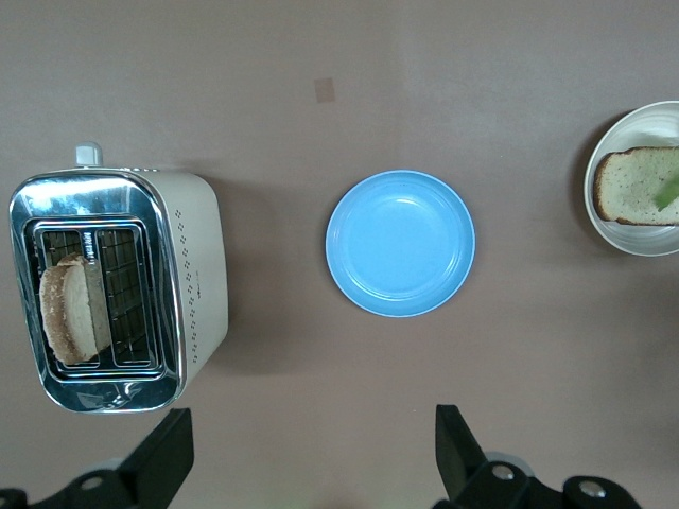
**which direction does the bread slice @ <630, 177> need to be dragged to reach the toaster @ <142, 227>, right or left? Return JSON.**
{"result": "left"}

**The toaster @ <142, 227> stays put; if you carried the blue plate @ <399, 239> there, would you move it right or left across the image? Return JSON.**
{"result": "left"}

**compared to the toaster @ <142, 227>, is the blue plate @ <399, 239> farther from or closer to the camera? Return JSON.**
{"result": "farther"}

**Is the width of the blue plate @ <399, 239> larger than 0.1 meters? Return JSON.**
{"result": true}

